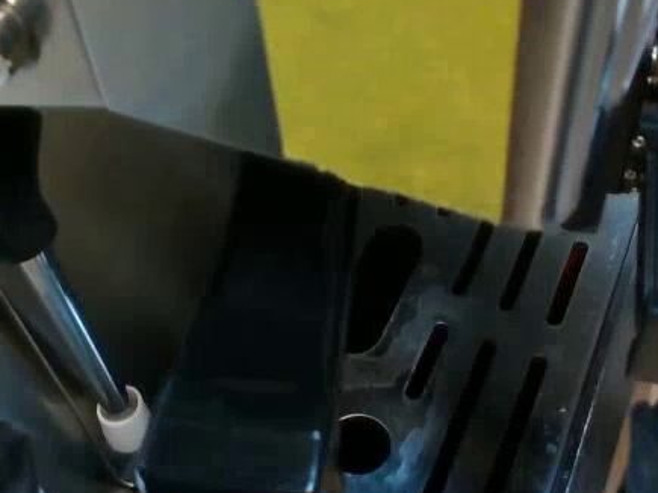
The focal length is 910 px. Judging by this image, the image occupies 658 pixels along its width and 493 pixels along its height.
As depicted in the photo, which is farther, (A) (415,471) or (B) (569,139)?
(A) (415,471)

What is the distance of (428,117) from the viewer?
3.62 inches

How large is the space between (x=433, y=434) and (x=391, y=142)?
185 millimetres

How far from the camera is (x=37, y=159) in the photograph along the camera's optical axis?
0.18 metres

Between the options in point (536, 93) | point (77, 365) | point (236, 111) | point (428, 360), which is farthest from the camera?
point (428, 360)

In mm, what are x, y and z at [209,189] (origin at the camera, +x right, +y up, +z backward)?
(-35, 17, -267)

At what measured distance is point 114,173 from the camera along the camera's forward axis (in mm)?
220

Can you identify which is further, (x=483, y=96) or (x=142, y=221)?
(x=142, y=221)

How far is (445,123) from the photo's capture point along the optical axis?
92mm

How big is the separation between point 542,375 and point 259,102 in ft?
0.67

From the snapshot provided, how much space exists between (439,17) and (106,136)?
148mm

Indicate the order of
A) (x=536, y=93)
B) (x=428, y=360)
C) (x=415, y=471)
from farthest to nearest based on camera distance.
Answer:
(x=428, y=360) → (x=415, y=471) → (x=536, y=93)

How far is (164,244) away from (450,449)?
0.331 ft

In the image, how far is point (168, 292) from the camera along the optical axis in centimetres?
26.0

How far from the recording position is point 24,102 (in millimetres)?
119

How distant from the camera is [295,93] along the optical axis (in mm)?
97

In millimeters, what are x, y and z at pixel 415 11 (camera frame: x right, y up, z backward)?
(8, 21, -83)

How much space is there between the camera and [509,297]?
30.1 centimetres

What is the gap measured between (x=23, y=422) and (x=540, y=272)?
6.70 inches

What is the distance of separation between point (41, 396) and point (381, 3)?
0.17m

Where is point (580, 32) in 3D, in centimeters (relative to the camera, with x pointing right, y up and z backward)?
(2.1, 1.8, -7.8)

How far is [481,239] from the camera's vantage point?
31.6 centimetres

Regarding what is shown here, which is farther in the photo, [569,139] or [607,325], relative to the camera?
[607,325]
